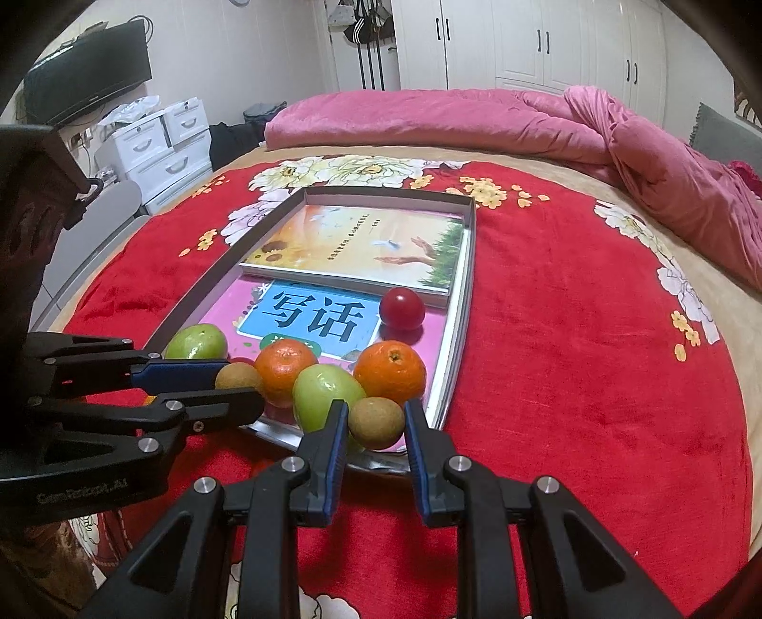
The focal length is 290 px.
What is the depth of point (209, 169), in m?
1.214
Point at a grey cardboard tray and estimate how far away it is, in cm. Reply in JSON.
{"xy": [218, 278], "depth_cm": 25.2}
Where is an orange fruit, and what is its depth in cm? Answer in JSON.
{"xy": [390, 370], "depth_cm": 14.8}
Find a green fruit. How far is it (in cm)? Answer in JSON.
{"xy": [321, 383], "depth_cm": 13.7}
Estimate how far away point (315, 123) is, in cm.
61.6
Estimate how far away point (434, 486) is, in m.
0.073
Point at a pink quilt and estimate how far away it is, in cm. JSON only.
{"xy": [586, 130], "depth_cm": 43.0}
